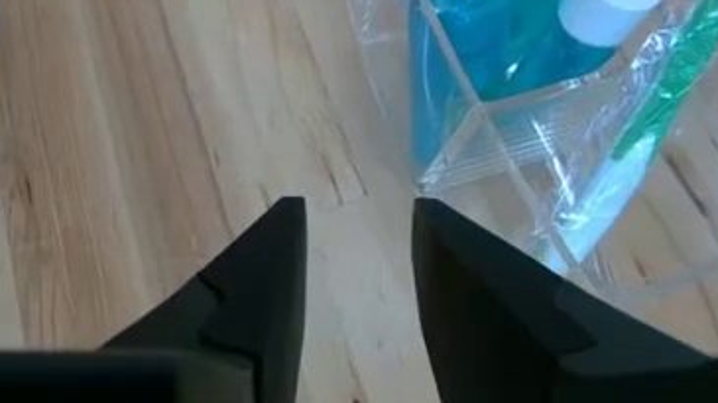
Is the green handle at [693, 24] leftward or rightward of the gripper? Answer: Right.
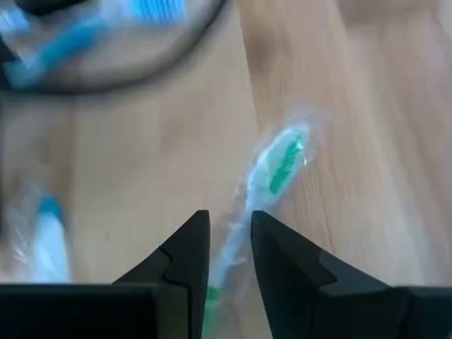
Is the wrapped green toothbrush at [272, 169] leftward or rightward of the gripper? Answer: Right.
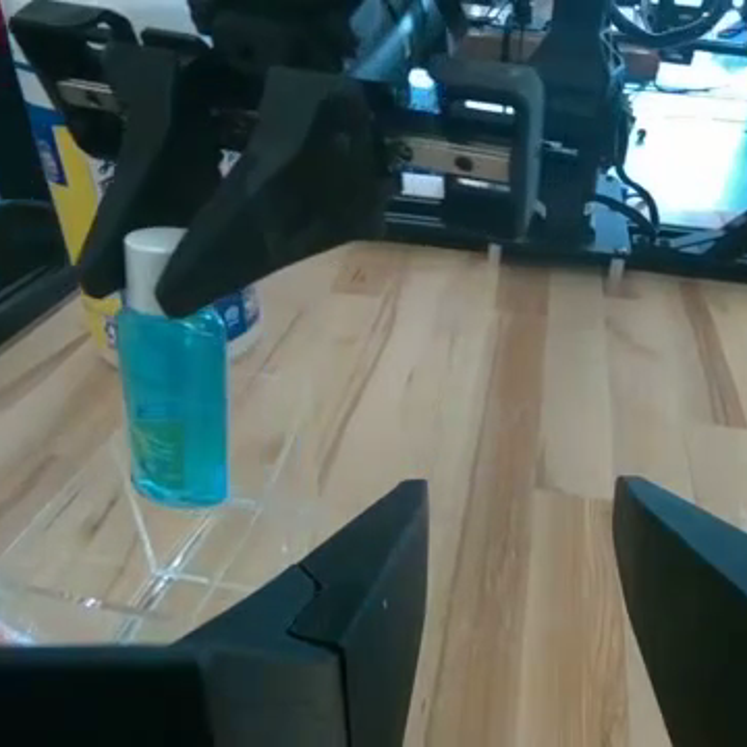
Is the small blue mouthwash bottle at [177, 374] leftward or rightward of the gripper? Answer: Left.
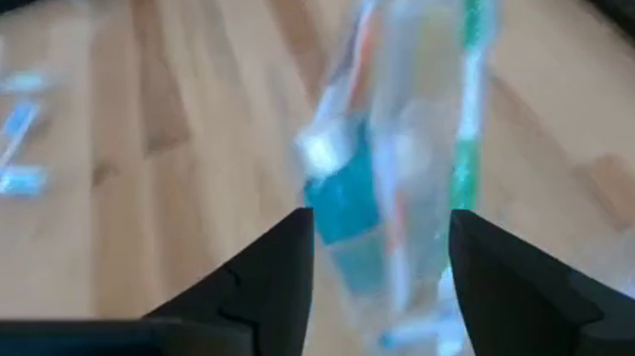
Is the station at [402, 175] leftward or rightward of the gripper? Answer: Right.
